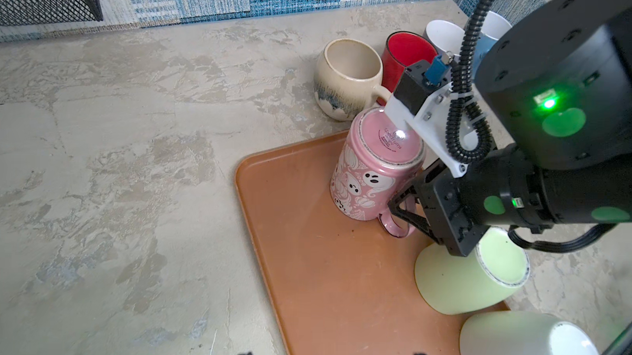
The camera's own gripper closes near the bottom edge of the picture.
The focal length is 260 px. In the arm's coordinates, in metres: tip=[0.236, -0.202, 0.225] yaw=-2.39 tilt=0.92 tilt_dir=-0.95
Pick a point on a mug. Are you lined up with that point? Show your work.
Mug: at (366, 175)
Going straight down, the gripper lands at: (296, 333)
Error right in the picture ≈ 0.060 m
Error up in the picture ≈ 0.139 m
Picture right, in the arm's axes = (cos(yaw), sin(yaw)) = (cos(-2.39), sin(-2.39)) = (-0.731, -0.683)
Picture up, in the arm's axes = (-sin(yaw), cos(yaw)) = (0.683, -0.731)
Move = error right × picture right + error up × picture up = 0.060 × (-0.731, -0.683) + 0.139 × (0.683, -0.731) = (0.051, -0.143) m
Target = tip + move = (0.236, -0.202) + (0.051, -0.143) = (0.287, -0.345) m
Distance to move = √(0.051² + (-0.143)²) = 0.152 m
Lined up (within 0.02 m)? 0.152 ≥ 0.02, so no
